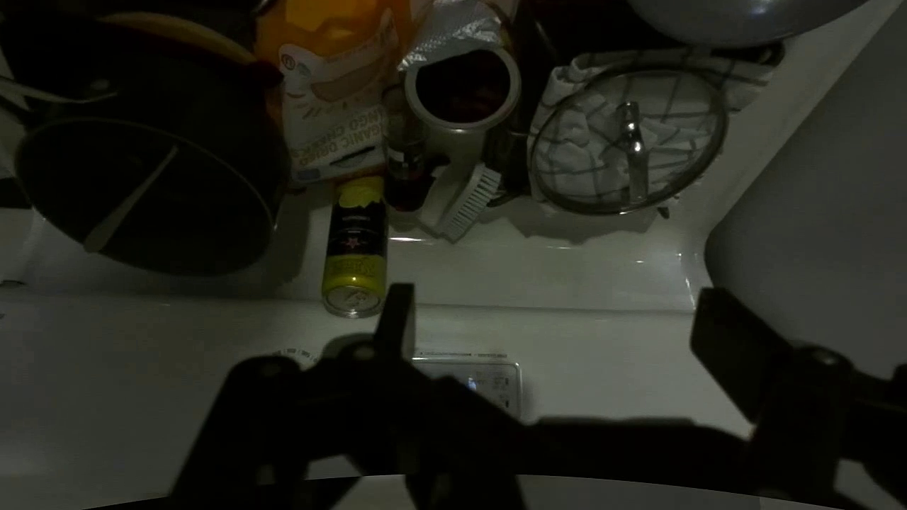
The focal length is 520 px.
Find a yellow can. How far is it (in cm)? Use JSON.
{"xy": [356, 258], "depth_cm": 46.3}
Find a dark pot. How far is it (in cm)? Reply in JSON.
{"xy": [154, 193], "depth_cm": 42.0}
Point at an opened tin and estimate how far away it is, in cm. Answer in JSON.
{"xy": [460, 127], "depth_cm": 41.2}
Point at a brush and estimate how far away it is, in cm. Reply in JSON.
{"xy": [468, 202], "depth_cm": 52.0}
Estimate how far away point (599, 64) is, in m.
0.393
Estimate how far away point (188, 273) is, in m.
0.429
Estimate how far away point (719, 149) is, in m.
0.453
